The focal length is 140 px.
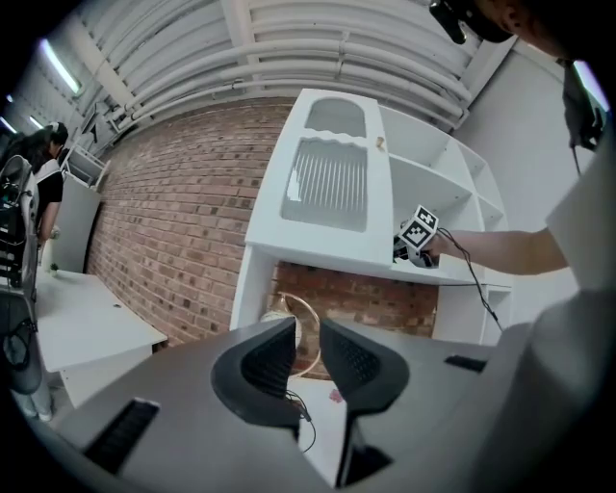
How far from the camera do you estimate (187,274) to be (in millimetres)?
588

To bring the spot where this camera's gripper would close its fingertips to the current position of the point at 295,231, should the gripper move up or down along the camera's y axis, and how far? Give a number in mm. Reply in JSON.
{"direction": "up", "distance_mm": 82}

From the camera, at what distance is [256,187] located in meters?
0.68

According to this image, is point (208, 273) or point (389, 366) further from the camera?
point (208, 273)

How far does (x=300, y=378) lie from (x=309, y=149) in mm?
755

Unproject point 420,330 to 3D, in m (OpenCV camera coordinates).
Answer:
(0.531, 0.400, 0.528)

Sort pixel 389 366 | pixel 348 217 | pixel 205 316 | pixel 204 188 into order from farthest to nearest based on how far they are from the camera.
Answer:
pixel 204 188
pixel 205 316
pixel 348 217
pixel 389 366

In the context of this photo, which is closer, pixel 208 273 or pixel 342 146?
pixel 342 146

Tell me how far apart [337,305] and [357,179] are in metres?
0.47

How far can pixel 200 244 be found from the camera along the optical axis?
2.033 ft

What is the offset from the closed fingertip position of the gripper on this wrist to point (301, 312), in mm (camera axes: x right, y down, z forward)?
(-32, 214, 446)

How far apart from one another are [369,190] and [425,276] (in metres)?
0.26

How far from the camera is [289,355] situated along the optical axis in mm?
95

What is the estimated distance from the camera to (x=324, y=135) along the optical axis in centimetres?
34.2

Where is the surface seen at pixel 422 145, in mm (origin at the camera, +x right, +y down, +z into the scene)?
(559, -492, 516)

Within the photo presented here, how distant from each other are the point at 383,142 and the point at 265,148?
68.4 cm

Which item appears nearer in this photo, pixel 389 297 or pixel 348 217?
pixel 348 217

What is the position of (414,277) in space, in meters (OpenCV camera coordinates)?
(0.318, 0.094, 0.373)

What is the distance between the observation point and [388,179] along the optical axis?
0.31 meters

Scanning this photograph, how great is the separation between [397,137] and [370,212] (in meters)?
0.58

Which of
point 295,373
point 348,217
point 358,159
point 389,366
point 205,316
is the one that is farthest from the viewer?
point 205,316

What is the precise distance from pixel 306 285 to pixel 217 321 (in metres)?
0.44

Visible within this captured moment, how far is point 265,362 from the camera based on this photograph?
6.9 cm

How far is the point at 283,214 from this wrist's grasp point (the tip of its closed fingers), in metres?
0.23

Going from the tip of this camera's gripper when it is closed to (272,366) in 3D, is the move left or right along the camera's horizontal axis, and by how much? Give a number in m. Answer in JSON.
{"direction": "left", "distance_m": 0.030}

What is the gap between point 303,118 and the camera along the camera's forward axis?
0.36 m

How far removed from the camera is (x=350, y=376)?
0.239 ft
